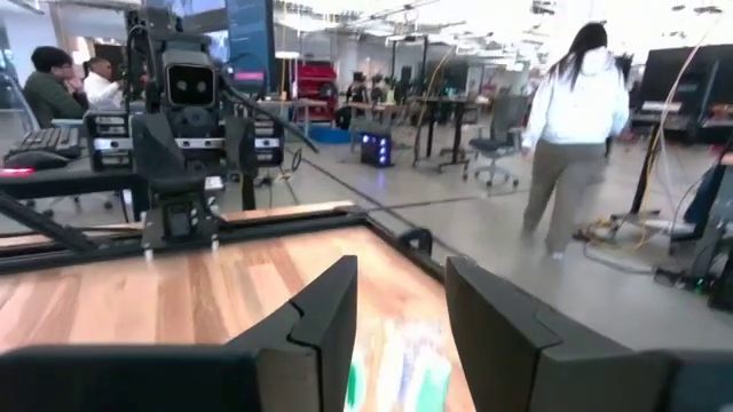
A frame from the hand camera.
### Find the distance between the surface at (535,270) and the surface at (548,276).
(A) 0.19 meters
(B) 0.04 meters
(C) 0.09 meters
(C)

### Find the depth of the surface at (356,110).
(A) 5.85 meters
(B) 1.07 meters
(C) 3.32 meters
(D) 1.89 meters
(A)

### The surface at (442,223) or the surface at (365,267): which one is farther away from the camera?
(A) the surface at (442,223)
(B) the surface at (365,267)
(A)

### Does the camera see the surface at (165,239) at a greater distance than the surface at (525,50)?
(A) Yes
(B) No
(B)

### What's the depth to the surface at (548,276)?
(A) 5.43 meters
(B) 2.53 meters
(B)

